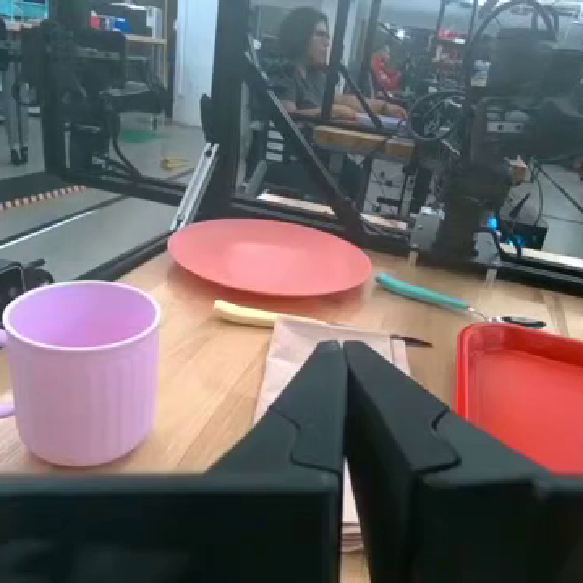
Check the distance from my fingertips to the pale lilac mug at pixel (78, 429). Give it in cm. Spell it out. Twenty-four centimetres
